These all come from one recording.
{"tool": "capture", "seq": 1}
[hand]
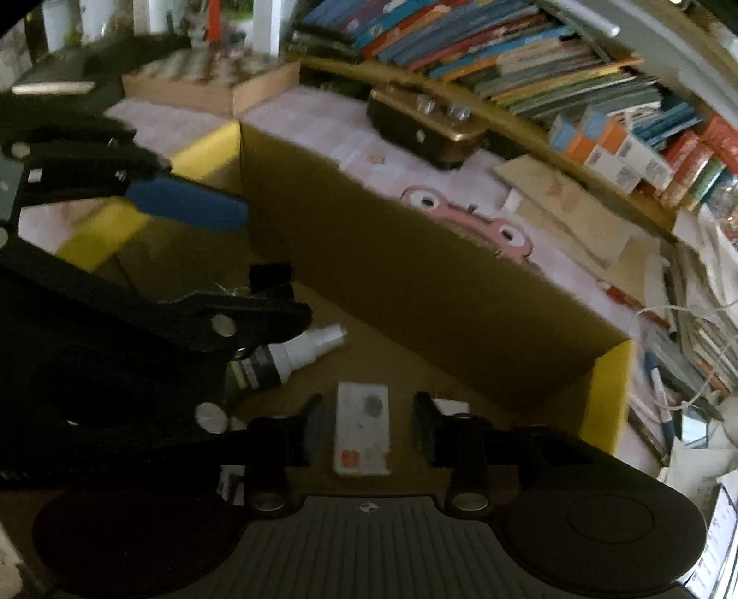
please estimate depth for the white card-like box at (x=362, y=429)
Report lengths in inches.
7.5

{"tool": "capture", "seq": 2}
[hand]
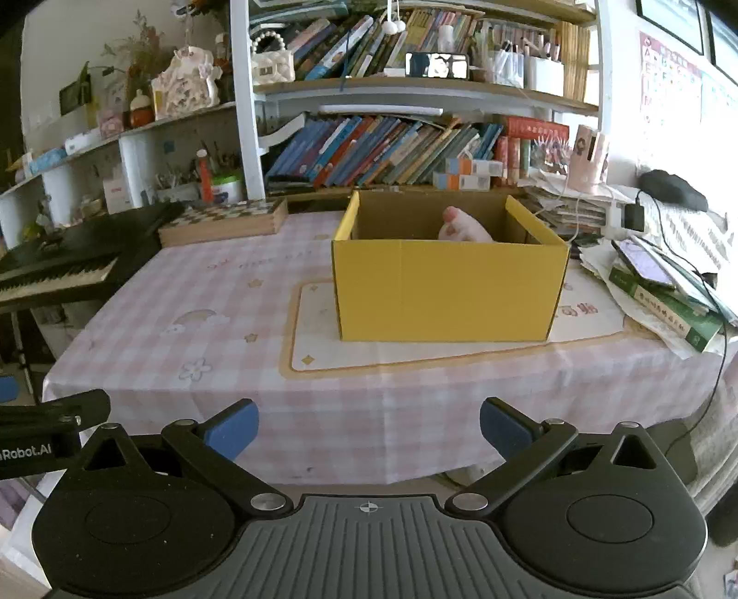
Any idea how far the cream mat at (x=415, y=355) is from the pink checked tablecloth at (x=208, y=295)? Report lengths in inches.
12.9

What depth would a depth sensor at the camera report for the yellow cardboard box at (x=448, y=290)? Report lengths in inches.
13.1

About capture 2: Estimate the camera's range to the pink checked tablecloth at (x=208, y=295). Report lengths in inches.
18.9

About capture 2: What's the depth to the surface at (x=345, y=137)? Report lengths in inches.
31.1

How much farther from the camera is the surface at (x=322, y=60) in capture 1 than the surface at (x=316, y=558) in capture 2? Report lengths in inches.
14.7

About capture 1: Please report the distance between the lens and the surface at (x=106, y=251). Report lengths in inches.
5.0

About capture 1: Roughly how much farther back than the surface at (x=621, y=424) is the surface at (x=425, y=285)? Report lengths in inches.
2.9

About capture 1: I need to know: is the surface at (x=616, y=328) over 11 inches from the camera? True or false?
false

